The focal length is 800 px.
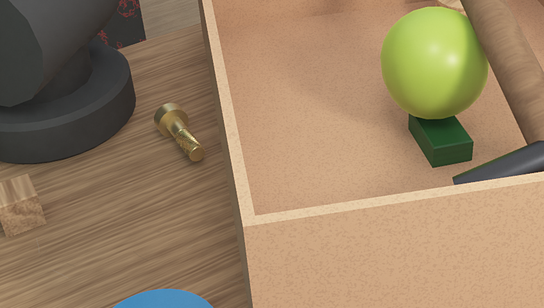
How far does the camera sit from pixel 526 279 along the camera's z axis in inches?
14.19

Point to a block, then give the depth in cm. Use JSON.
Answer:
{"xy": [441, 140], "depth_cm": 52.0}

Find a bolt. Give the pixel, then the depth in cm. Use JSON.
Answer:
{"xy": [177, 129], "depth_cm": 55.9}

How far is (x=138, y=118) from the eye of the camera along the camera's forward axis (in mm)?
604

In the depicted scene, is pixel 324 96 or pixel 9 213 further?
pixel 324 96

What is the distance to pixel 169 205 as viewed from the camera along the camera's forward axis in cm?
51.9

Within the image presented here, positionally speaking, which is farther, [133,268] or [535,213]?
[133,268]

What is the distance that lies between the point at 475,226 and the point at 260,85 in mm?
313

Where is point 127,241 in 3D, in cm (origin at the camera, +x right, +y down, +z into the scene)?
(-8.9, 5.4, 49.4)

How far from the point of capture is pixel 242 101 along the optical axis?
606mm

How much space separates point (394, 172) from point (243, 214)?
0.729 feet

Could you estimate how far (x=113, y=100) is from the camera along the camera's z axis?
571 mm

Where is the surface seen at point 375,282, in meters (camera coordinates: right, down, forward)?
(0.045, 0.055, 0.347)

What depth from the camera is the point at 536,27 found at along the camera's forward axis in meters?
0.665

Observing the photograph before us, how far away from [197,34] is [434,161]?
0.274 metres

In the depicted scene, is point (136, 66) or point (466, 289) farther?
point (136, 66)

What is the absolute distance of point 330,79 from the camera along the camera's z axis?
0.623 meters

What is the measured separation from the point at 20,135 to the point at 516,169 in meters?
0.327

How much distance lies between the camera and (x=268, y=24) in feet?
2.310
